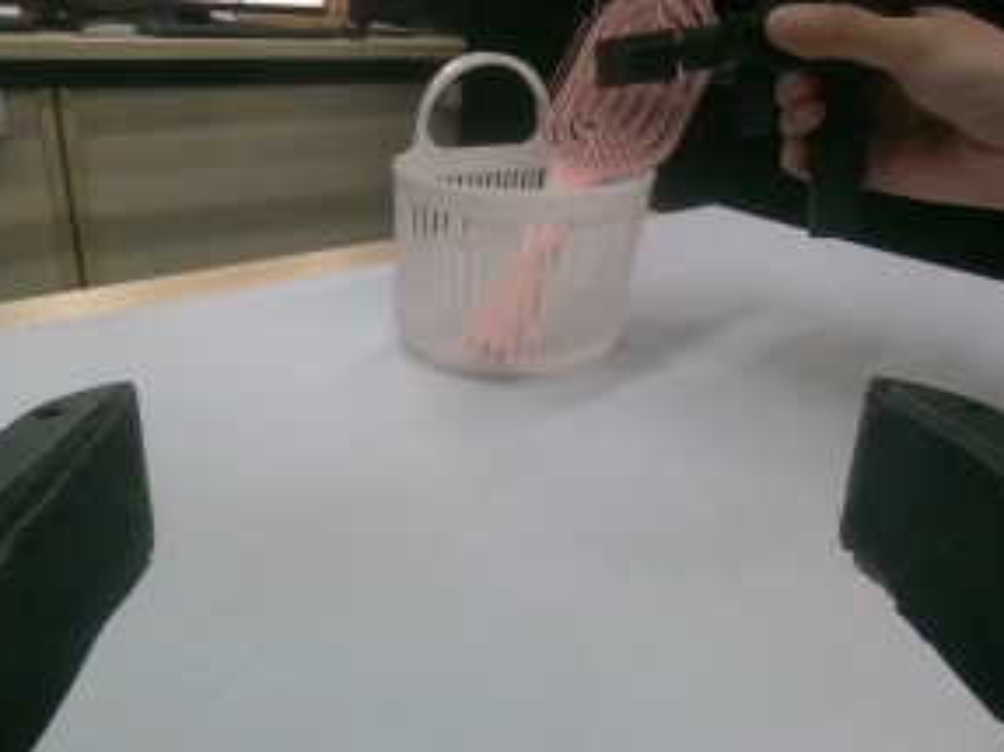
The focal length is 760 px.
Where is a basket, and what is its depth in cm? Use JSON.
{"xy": [515, 253], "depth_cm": 33.5}
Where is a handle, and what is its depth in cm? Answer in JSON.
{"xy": [484, 57], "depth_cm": 37.6}
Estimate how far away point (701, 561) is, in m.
0.256
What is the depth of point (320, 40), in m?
1.545
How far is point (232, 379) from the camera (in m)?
0.355
